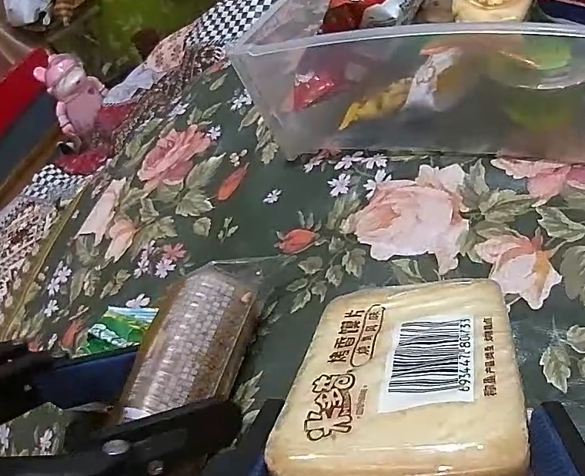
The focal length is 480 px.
Work out how much farther pixel (199, 163) lies from the camera than pixel (282, 129) does. ~0.068 meters
What's the depth to pixel (413, 86)? ~0.191 meters
Estimate the distance between the camera and the barcode near (407, 403). ~0.092 meters
Now determine: pixel (126, 172) or the pink toy near (72, 87), which is farther from the camera? The pink toy near (72, 87)
Farther one, pixel (202, 118) or pixel (174, 251)? Pixel (202, 118)
What distance is pixel (230, 206) from the camera at? ~0.273 meters
